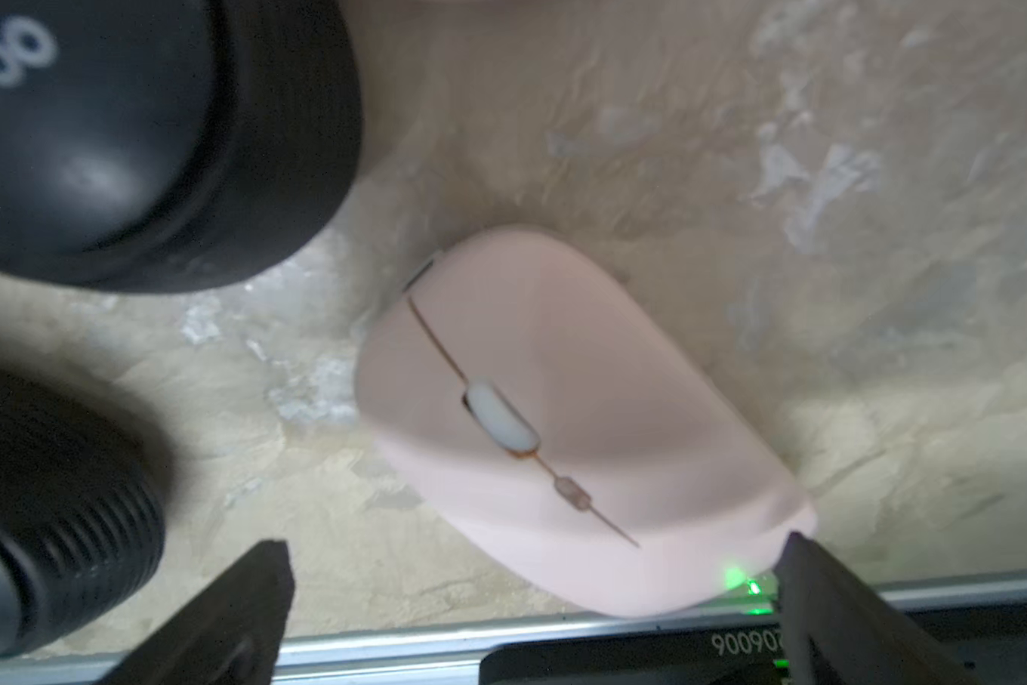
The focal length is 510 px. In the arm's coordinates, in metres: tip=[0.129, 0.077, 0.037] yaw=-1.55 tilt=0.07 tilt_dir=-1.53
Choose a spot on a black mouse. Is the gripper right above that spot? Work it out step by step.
Black mouse: at (90, 86)
Spot straight below the gripper: (534, 557)
Error right in the image ≈ -0.048 m
Error up in the image ≈ 0.082 m
Image right, in the arm's axes = (cos(yaw), sin(yaw)) = (cos(-1.55), sin(-1.55)) = (0.021, -1.000)
Image up, in the arm's axes = (-sin(yaw), cos(yaw)) = (1.000, 0.021)
Move = error right × image right + error up × image up = -0.048 × (0.021, -1.000) + 0.082 × (1.000, 0.021) = (0.081, 0.050) m
Goal = tip + move = (0.129, 0.077) + (0.081, 0.050) = (0.210, 0.127) m
Length of the move = √(0.081² + 0.050²) = 0.095 m
Lined up (within 0.02 m)? 0.095 ≥ 0.02, so no
